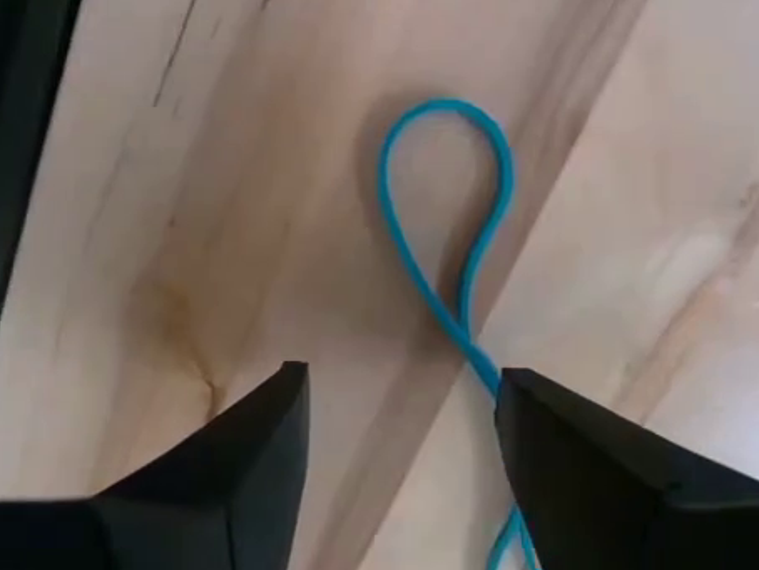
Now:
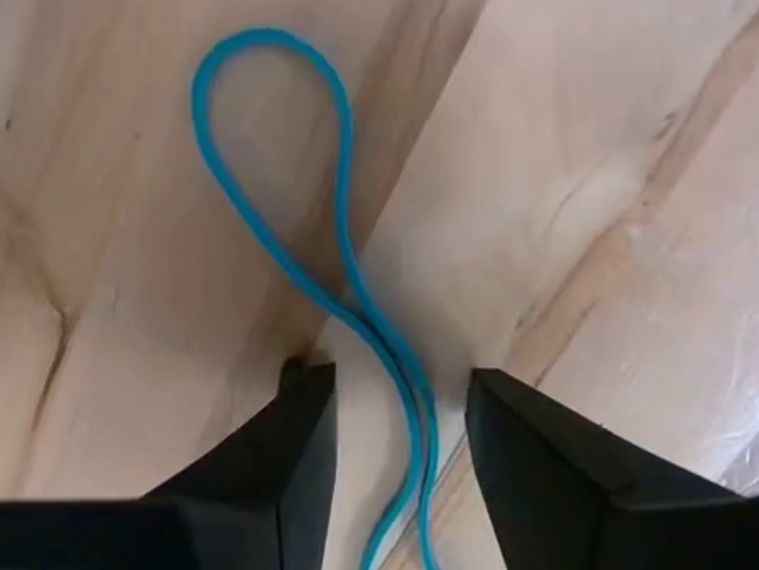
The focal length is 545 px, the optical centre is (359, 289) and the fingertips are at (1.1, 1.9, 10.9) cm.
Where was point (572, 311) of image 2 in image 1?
[672, 356]
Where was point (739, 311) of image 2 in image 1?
out of view
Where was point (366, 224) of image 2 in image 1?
[497, 288]
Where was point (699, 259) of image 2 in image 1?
out of view
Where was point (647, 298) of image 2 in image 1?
[738, 340]
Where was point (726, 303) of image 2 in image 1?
out of view
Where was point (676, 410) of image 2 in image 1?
out of view
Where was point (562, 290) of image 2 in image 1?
[664, 338]
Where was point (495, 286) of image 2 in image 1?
[608, 336]
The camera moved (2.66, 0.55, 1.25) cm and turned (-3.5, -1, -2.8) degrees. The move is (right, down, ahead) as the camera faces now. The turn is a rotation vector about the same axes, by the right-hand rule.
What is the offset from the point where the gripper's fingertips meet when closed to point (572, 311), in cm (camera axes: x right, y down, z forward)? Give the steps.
Match in image 1: (672, 356)
Lens distortion: small
Without the rotation = (672, 356) rotated by (3.5, 1, 2.8) degrees = (680, 338)
Parallax in x = 680 − 572 = 108 px
Pixels from centre = 680 − 359 = 321 px
Depth = (focal length × move right − pixels from centre × move ahead) / parallax = (545 × 2.66 − 321 × 1.25) / 108 = (1449.7 − 401.25) / 108 = 1048.45 / 108 = 9.7 cm
Right of the camera = (x − centre x) × depth / focal length = (572 − 359) × 9.7 / 545 = 3.8 cm
Down from the camera = (y − centre y) × depth / focal length = (311 − 289) × 9.7 / 545 = 0.4 cm
From the fingertips = (right, down, depth) − fingertips = (3.8, 0.4, 9.7) − (1.1, 1.9, 10.9) = (2.7, -1.5, -1.2) cm
If I closed now, would that point be between the fingertips? maybe
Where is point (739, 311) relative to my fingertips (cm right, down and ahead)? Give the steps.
Match in image 1: out of view, so can't triangulate
Estimated depth ≈ 9.4 cm
Right of the camera = (x − centre x) × depth / focal length = (739 − 359) × 9.4 / 545 = 6.6 cm
Down from the camera = (y − centre y) × depth / focal length = (311 − 289) × 9.4 / 545 = 0.4 cm
From the fingertips = (right, down, depth) − fingertips = (6.6, 0.4, 9.4) − (1.1, 1.9, 10.9) = (5.5, -1.5, -1.5) cm
If I closed now, would that point be between the fingertips? no
